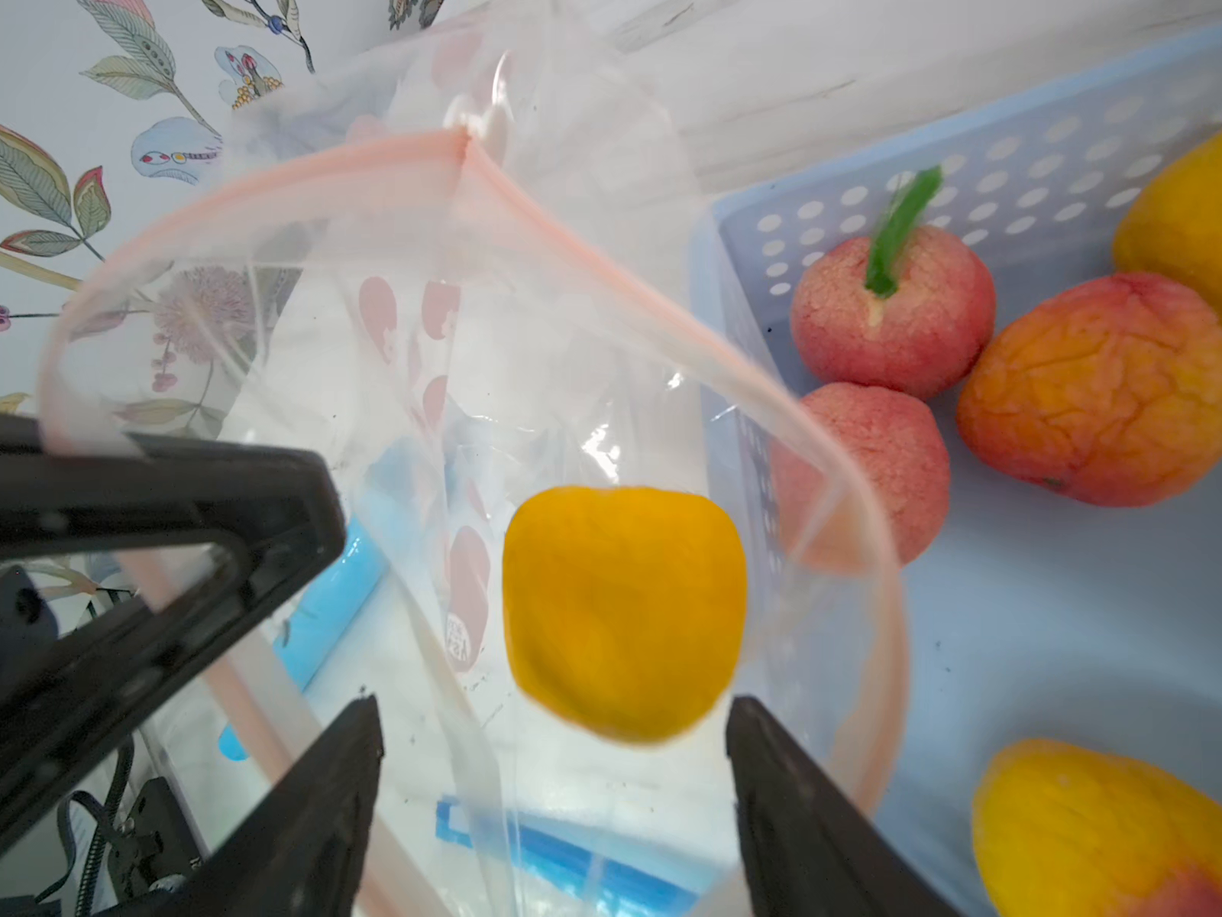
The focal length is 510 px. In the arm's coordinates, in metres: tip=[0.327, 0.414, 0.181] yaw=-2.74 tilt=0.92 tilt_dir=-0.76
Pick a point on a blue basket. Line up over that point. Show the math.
Blue basket: pixel (1108, 628)
Going straight down, the gripper lands at: (721, 682)
Offset right in the image ≈ 0.131 m
Offset up in the image ≈ 0.019 m
Image right, in the arm's axes = (cos(yaw), sin(yaw)) = (cos(-2.74), sin(-2.74)) = (-0.920, -0.391)
Image up, in the arm's axes = (-sin(yaw), cos(yaw)) = (0.391, -0.920)
Move = offset right · image right + offset up · image up = 0.131 · (-0.920, -0.391) + 0.019 · (0.391, -0.920) = (-0.113, -0.069) m
New position = tip + move = (0.327, 0.414) + (-0.113, -0.069) = (0.214, 0.345) m
Distance to move = √((-0.113)² + (-0.069)²) = 0.132 m
Already lined up (within 0.02 m)? 0.132 ≥ 0.02, so no
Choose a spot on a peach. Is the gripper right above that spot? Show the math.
Peach: pixel (1108, 390)
Going straight down, the gripper lands at: (721, 682)
Offset right in the image ≈ 0.131 m
Offset up in the image ≈ 0.080 m
Image right, in the arm's axes = (cos(yaw), sin(yaw)) = (cos(-2.74), sin(-2.74)) = (-0.920, -0.391)
Image up, in the arm's axes = (-sin(yaw), cos(yaw)) = (0.391, -0.920)
Move = offset right · image right + offset up · image up = 0.131 · (-0.920, -0.391) + 0.080 · (0.391, -0.920) = (-0.089, -0.125) m
New position = tip + move = (0.327, 0.414) + (-0.089, -0.125) = (0.238, 0.289) m
Distance to move = √((-0.089)² + (-0.125)²) = 0.153 m
Lined up (within 0.02 m)? 0.153 ≥ 0.02, so no
